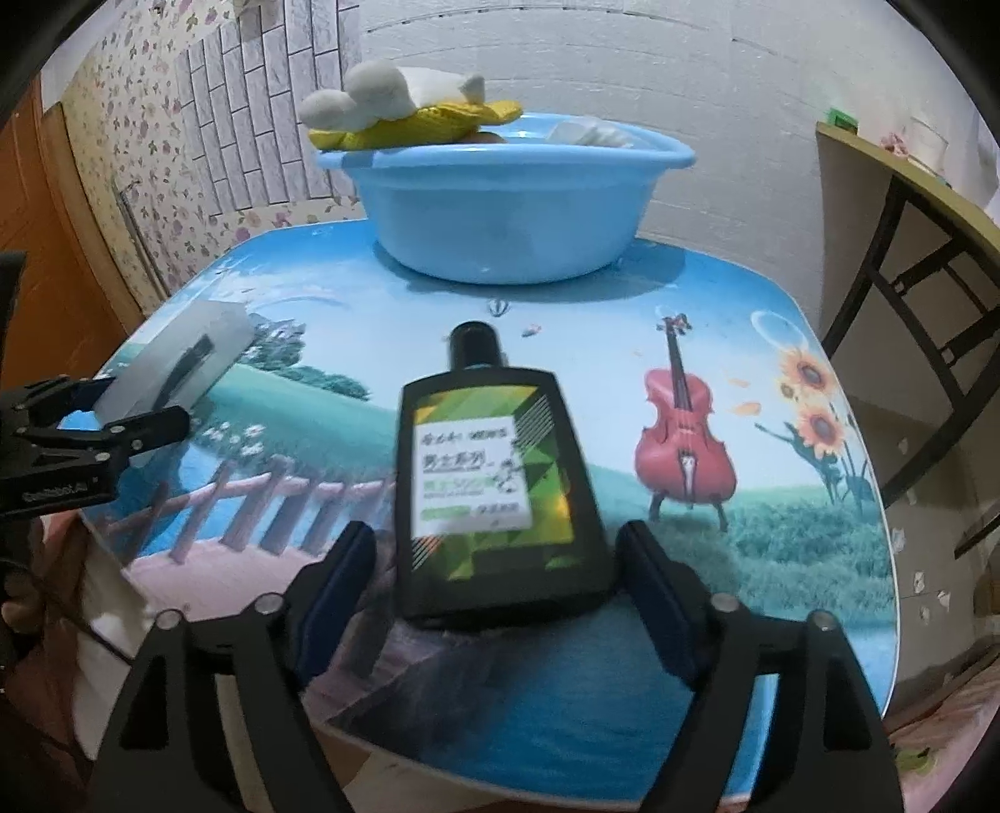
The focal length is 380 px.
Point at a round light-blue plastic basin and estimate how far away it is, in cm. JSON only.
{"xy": [525, 210], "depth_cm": 16.4}
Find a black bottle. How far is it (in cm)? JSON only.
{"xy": [501, 540], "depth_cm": 9.7}
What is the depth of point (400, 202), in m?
0.171
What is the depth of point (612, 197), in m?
0.168
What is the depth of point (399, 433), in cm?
12.5
